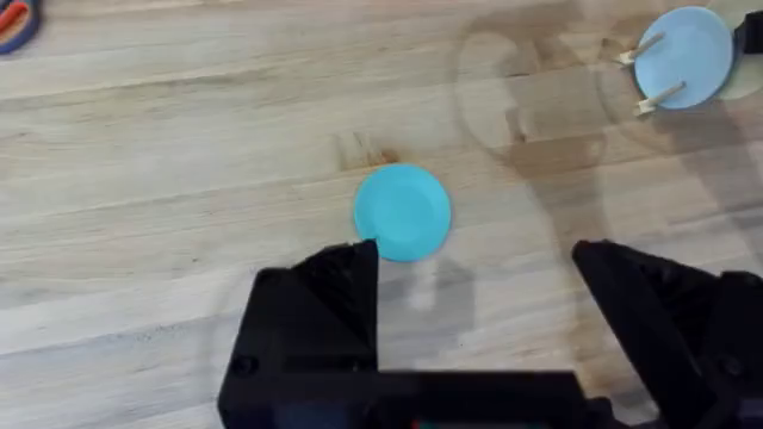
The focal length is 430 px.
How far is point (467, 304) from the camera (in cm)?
51.1
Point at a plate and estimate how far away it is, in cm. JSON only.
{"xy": [401, 198], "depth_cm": 51.4}
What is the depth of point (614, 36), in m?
0.58
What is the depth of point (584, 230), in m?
0.54
